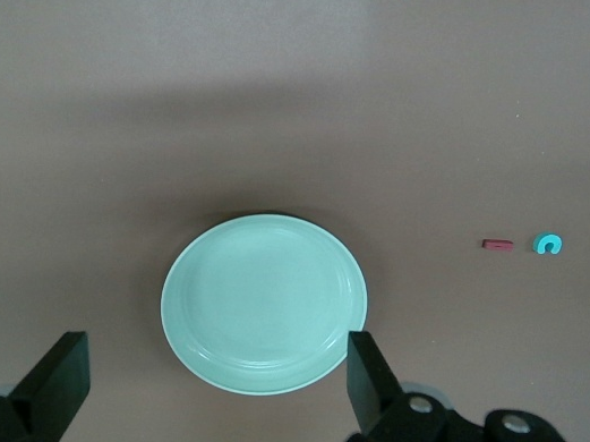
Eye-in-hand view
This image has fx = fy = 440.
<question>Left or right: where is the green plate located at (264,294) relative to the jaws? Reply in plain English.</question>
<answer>Measured against the claw, the green plate located at (264,294) lies right.</answer>
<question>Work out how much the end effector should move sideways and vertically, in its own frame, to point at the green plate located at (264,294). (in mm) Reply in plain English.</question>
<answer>To center the green plate located at (264,294) on the tool axis, the gripper moves 27 mm to the right and 80 mm down.</answer>
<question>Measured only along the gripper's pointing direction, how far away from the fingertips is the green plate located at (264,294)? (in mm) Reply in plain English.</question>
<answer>For the fingertips to be even with the green plate located at (264,294), the arm must advance 266 mm.</answer>
